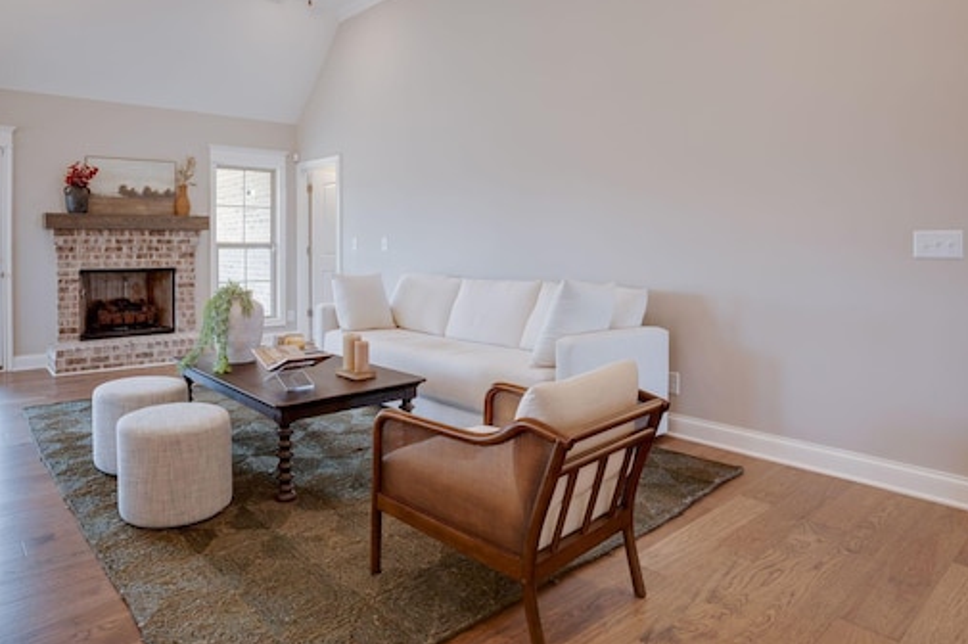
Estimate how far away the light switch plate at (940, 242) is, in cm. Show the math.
Opposite edges: (911, 243), (964, 243)
Real span ≈ 24.1 cm
Span in the image = 964 - 911 = 53 px
Focal length ≈ 600 px
Depth = focal length × real span / span in the image = 600 × 24.1 / 53 = 272.8 cm
